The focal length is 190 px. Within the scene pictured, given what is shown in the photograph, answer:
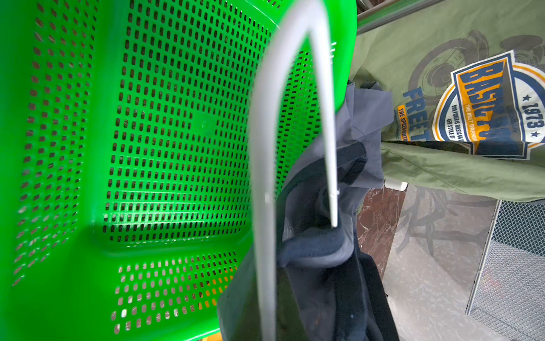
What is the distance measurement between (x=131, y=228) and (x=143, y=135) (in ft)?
0.319

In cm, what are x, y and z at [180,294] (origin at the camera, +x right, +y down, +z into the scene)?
(-9.3, 11.9, 19.5)

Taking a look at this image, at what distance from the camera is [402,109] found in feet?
1.174

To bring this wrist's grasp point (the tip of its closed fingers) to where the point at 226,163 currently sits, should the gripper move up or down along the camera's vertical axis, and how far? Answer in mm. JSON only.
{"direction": "up", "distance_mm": 58}

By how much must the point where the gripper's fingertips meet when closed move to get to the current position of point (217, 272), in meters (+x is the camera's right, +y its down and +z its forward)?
(-0.066, 0.068, 0.138)

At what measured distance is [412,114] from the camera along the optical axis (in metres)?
0.353

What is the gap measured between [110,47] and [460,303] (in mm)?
903

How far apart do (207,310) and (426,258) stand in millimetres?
722

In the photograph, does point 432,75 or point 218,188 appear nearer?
point 218,188

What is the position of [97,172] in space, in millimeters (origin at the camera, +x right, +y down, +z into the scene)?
(-170, 2, 186)

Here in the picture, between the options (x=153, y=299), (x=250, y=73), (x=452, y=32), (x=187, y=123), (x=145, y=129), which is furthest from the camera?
(x=452, y=32)

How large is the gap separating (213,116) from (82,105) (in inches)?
4.67

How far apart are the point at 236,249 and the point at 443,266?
0.672m

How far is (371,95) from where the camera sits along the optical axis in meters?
0.302

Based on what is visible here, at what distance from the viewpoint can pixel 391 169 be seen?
0.374 metres

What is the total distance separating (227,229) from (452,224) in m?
0.690

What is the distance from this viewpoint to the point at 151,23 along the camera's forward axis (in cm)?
19.1

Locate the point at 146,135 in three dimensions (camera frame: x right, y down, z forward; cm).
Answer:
(-13.4, -3.4, 20.5)

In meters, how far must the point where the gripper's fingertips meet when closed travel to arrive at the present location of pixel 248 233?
0.209

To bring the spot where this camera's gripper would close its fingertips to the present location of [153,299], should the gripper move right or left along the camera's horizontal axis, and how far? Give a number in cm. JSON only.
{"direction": "left", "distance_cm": 11.3}

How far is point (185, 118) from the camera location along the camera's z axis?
223mm

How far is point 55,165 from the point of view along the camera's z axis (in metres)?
0.140

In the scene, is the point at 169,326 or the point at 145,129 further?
the point at 145,129

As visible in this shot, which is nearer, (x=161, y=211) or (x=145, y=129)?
(x=145, y=129)

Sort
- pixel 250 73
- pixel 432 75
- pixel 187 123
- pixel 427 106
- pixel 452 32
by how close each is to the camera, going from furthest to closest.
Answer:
1. pixel 427 106
2. pixel 432 75
3. pixel 452 32
4. pixel 250 73
5. pixel 187 123

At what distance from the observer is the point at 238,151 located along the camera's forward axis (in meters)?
0.266

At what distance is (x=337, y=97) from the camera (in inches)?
8.92
